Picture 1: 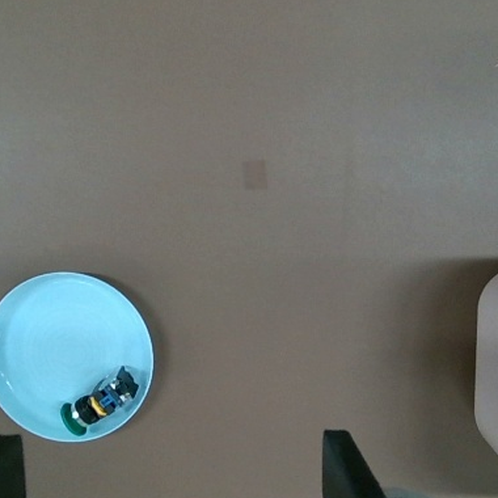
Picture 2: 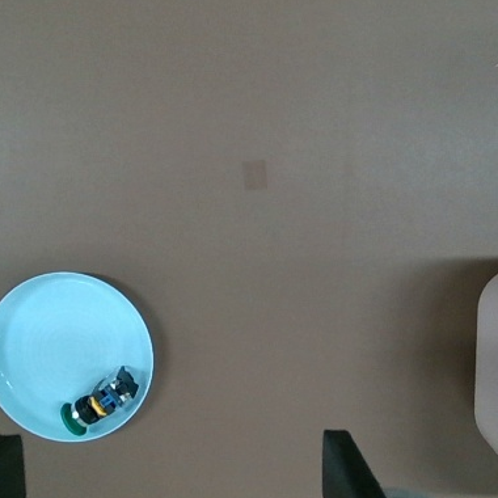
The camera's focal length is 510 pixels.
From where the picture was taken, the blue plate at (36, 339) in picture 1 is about 552 mm away.
